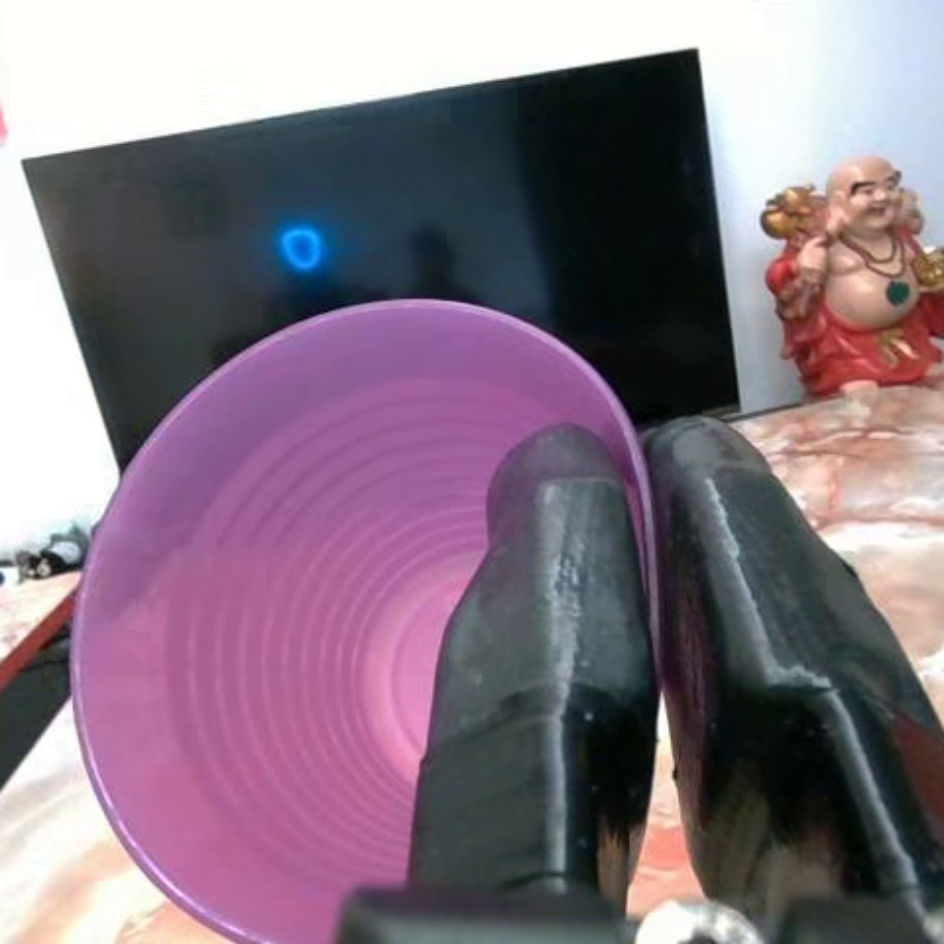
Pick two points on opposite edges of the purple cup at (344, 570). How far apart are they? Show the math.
Actual size ≈ 7.5 cm
Edges: (128, 850), (532, 327)
Size in the image = √((532 - 128)² + (850 - 327)²) = 661 px
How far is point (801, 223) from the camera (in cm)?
135.3
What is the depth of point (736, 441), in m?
0.084
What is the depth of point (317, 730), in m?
0.123
